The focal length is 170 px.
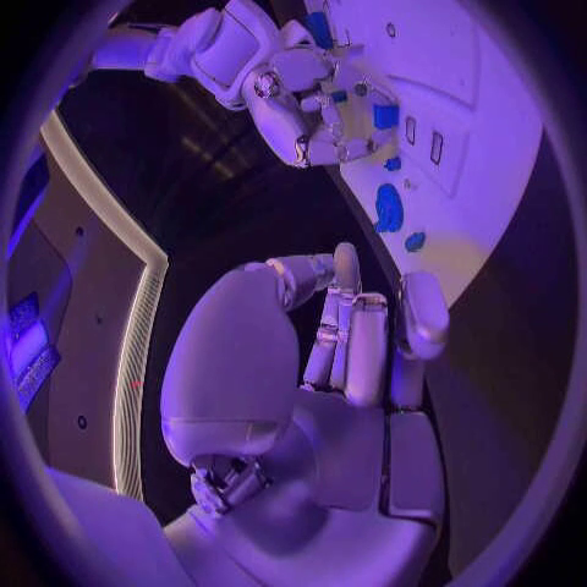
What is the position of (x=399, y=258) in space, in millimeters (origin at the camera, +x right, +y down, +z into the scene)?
(169, -46, 239)

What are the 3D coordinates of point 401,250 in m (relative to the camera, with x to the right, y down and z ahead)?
(0.164, -0.054, 0.223)

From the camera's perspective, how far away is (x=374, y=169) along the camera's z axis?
22.3cm

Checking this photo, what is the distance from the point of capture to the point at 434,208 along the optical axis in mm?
125

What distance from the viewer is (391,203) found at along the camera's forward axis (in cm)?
19.1

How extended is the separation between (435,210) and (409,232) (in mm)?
65

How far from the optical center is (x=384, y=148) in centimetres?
17.3

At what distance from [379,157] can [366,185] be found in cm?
8.3

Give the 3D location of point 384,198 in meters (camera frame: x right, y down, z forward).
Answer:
(0.126, -0.109, 0.202)

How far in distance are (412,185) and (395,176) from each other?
37 mm

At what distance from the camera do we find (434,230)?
5.34 inches

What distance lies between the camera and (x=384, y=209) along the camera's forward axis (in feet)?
0.678

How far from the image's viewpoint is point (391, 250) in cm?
25.7

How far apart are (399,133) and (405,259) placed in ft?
0.477

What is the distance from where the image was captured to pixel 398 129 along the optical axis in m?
0.127

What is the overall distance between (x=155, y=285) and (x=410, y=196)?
5.943 feet

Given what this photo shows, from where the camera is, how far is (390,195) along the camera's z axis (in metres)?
0.190
